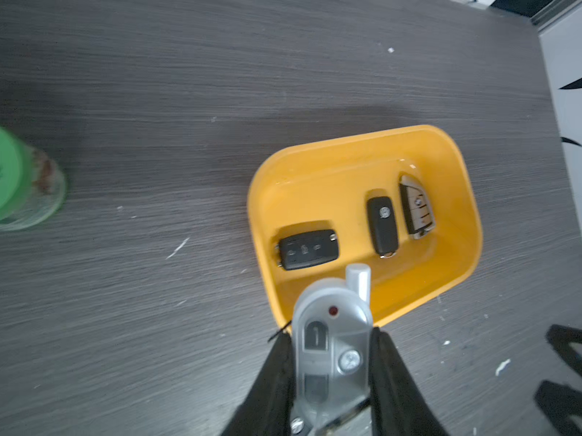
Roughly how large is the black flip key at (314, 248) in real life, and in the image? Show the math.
True span ~ 6.1 cm
Edges: (280, 254), (337, 244)
Span in the image = sqrt((337 - 280)**2 + (254 - 244)**2) = 58 px
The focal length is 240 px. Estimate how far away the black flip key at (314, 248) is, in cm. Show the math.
Depth = focal length * true span / span in the image = 240 * 6.1 / 58 = 25.2 cm
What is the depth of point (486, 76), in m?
0.429
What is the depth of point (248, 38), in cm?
27.7
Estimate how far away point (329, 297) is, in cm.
8.4
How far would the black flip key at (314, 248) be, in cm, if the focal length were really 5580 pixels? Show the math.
Depth = focal length * true span / span in the image = 5580 * 6.1 / 58 = 586.9 cm
